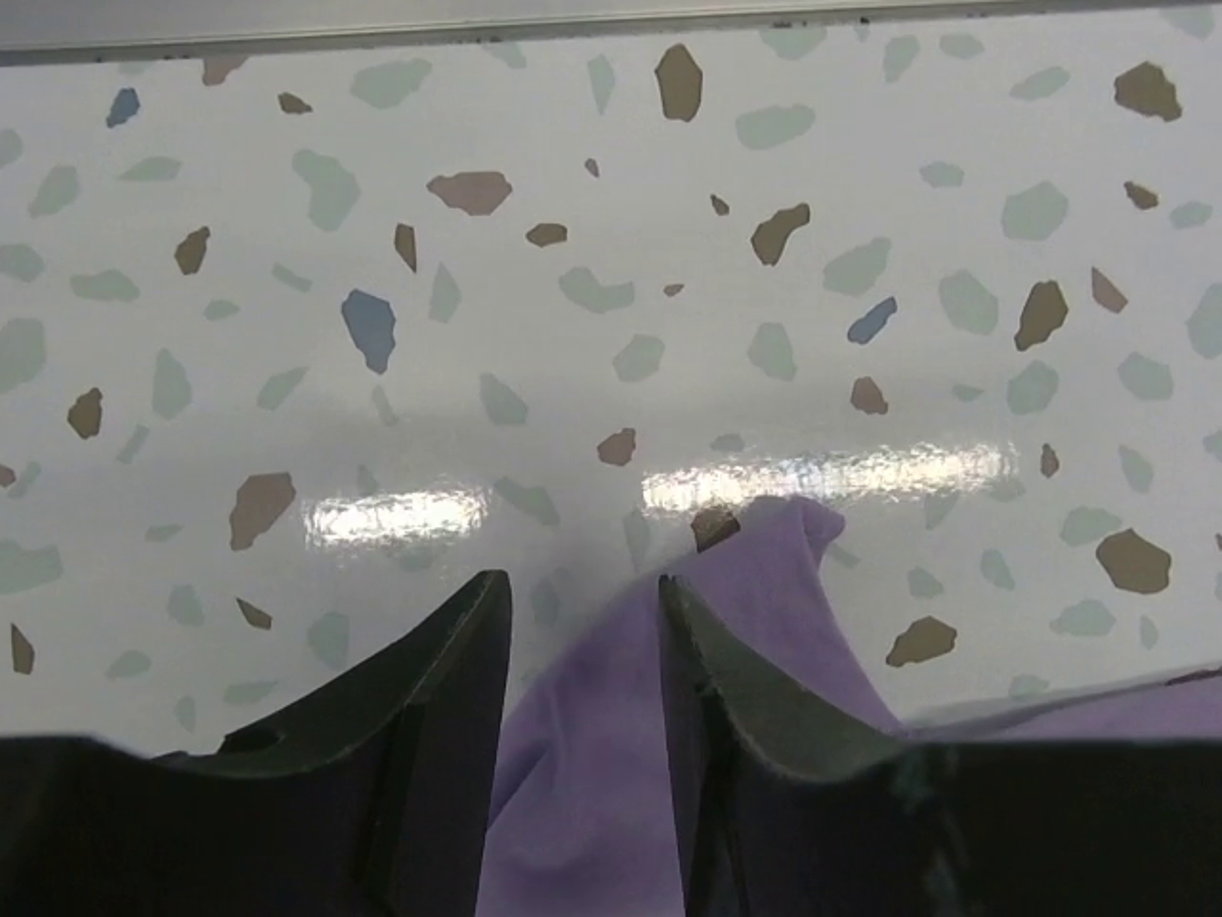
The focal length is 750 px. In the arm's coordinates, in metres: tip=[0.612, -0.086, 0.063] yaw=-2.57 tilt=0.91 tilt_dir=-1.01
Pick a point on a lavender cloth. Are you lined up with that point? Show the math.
Lavender cloth: at (583, 830)
Spot straight below the gripper: (586, 572)
Gap right in the image ≈ 0.000 m
Gap up in the image ≈ -0.064 m
Image right, in the arm's axes = (cos(yaw), sin(yaw)) = (cos(-2.57), sin(-2.57)) = (-0.841, -0.541)
Image up, in the arm's axes = (-sin(yaw), cos(yaw)) = (0.541, -0.841)
Move = gap right · image right + gap up · image up = 0.000 · (-0.841, -0.541) + (-0.064) · (0.541, -0.841) = (-0.035, 0.054) m
New position = tip + move = (0.612, -0.086) + (-0.035, 0.054) = (0.577, -0.032) m
Distance to move = √((-0.035)² + 0.054²) = 0.064 m
Lined up (within 0.02 m)? 0.064 ≥ 0.02, so no
